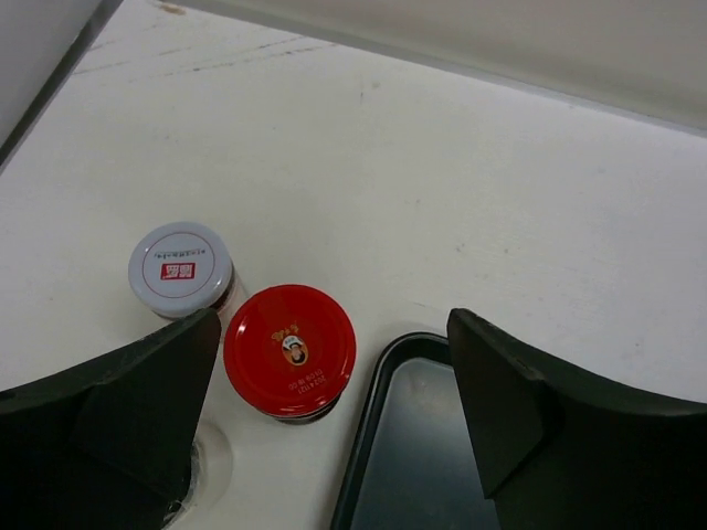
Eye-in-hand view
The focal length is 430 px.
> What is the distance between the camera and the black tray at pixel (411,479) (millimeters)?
316
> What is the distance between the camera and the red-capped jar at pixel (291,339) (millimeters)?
213
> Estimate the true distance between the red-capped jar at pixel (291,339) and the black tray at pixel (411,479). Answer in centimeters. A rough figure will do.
18
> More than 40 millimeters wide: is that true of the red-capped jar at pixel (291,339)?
Yep.
